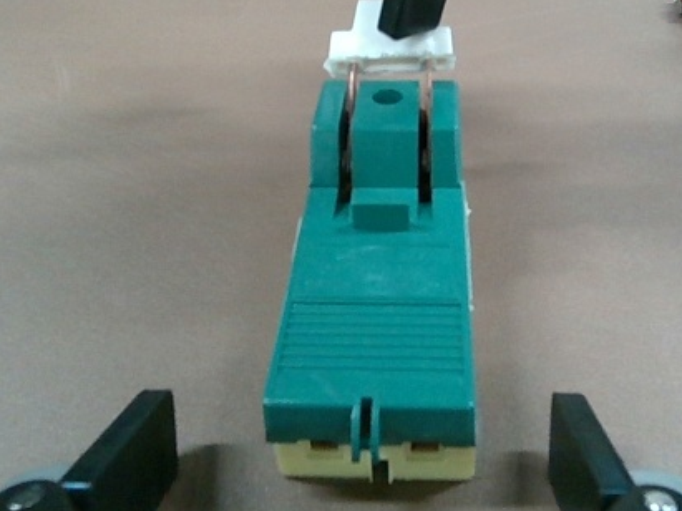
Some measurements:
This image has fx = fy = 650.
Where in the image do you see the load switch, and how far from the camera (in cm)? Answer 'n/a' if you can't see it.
(372, 301), 15 centimetres

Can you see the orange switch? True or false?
False

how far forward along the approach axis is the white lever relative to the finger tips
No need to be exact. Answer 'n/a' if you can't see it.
5 centimetres

